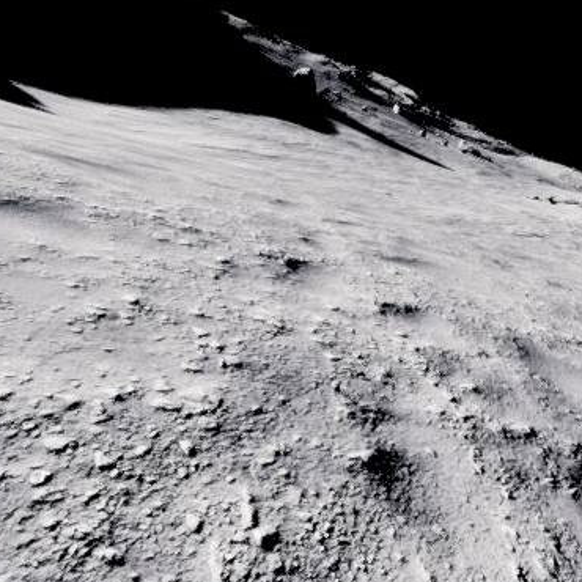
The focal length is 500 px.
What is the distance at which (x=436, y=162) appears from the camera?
2345 inches

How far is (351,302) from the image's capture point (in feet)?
13.1

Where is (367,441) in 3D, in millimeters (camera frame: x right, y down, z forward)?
(336, 641, 2156)

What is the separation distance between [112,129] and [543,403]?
2031 centimetres

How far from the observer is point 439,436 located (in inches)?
93.9

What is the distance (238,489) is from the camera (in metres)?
1.65

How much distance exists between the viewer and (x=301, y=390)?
93.8 inches

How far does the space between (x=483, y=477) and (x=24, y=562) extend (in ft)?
5.70

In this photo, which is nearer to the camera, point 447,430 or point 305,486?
point 305,486

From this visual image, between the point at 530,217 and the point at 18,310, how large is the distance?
1123 inches

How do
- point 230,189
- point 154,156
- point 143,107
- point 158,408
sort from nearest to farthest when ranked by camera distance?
point 158,408 → point 230,189 → point 154,156 → point 143,107

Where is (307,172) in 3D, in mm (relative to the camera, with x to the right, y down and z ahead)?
(778, -5034, 21094)

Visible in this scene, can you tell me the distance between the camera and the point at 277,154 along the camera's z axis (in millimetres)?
26531

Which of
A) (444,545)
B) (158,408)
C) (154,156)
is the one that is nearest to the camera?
(444,545)

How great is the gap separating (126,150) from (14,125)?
6.24ft

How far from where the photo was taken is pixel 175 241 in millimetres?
4058

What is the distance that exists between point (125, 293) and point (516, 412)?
234 cm

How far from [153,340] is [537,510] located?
1.82 m

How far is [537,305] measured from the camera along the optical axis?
20.6 ft

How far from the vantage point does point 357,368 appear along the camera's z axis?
283 cm

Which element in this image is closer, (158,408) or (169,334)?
(158,408)

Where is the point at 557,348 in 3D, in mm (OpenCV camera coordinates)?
(2556, 543, 4606)

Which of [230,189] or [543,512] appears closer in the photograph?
[543,512]
